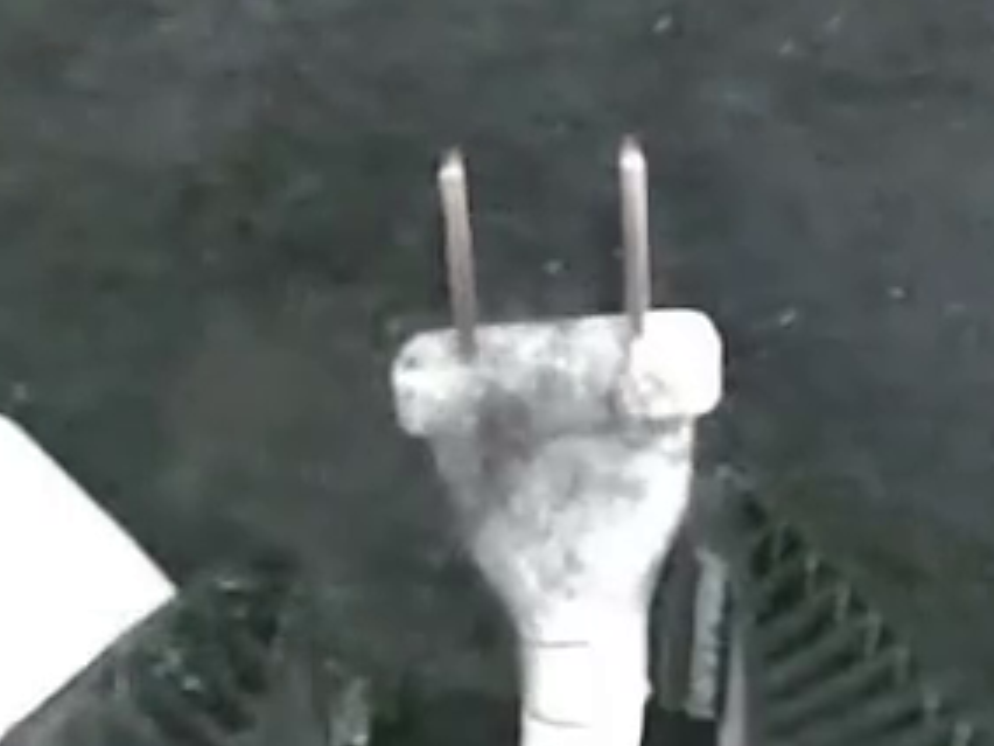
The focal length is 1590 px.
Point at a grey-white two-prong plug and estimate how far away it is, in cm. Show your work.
Position in the image: (554, 425)
Edges: (402, 428), (689, 493)
Apparent size = sqrt((689 - 402)**2 + (493 - 428)**2) = 294 px
Actual size ~ 2.3 cm
Distance from the camera = focal length * actual size / apparent size = 1590 * 2.3 / 294 = 12.4 cm
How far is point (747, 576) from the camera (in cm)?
11.5
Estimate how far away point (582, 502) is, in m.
0.120
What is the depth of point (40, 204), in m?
0.123
